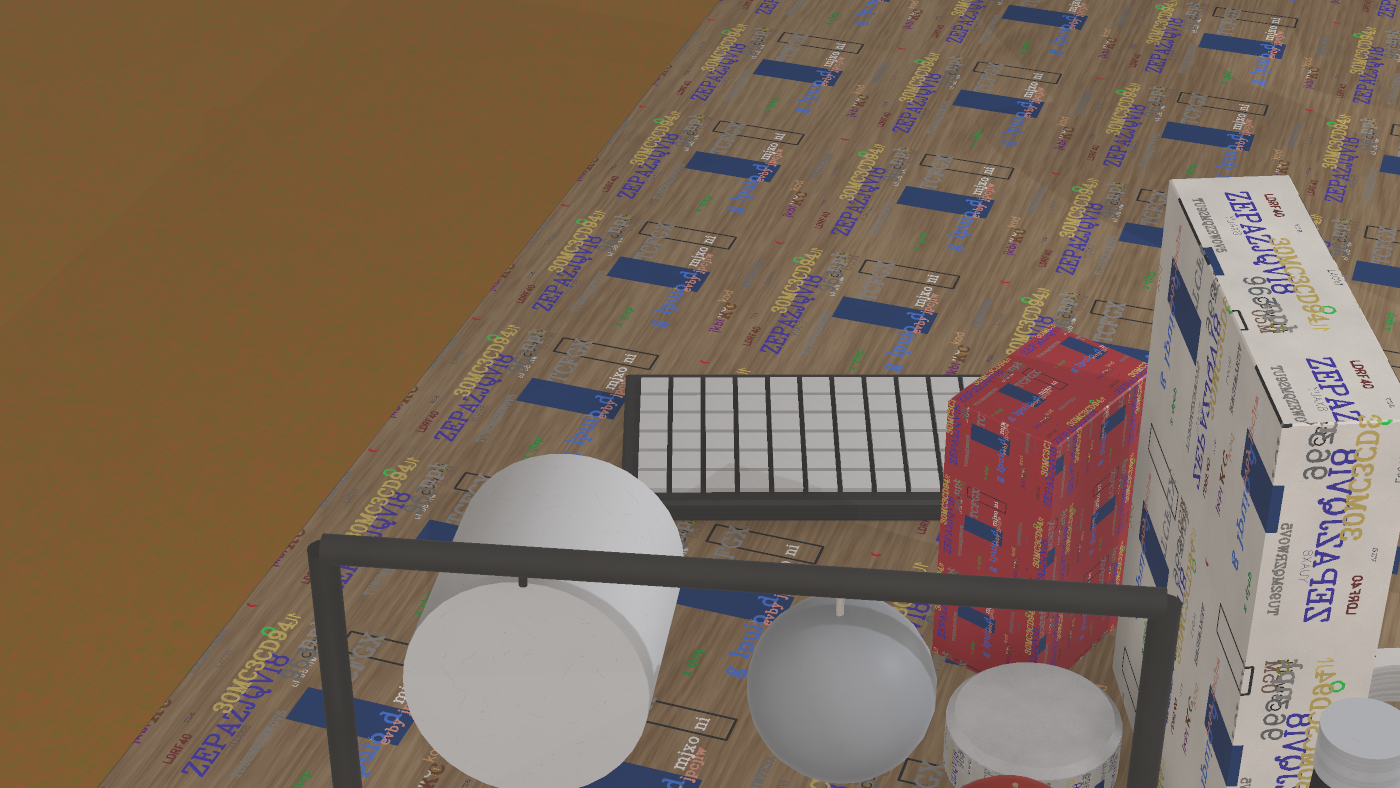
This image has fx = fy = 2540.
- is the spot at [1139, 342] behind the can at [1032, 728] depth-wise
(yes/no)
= yes
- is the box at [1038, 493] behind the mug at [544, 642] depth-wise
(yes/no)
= yes
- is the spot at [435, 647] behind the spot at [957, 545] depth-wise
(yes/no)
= no
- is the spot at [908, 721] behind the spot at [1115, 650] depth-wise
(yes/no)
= no
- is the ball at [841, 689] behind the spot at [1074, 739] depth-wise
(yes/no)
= no
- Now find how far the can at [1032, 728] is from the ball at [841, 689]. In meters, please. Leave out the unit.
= 0.38
